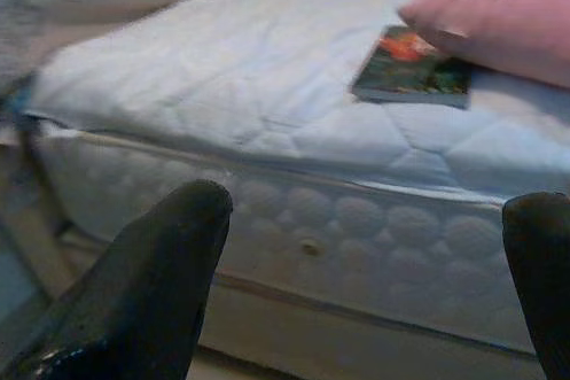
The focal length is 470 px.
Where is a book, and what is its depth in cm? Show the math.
Pixel: (405, 70)
Edge pixels: (365, 61), (470, 72)
Span in the image = √((470 − 365)² + (72 − 61)²) = 106 px
True span ≈ 13.7 cm
Distance from the camera = focal length × true span ÷ span in the image = 470 × 13.7 ÷ 106 = 60.7 cm
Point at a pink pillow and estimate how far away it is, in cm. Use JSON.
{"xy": [557, 6], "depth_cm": 46.0}
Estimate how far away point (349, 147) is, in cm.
53.6
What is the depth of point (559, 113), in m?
0.486
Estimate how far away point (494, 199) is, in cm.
48.6
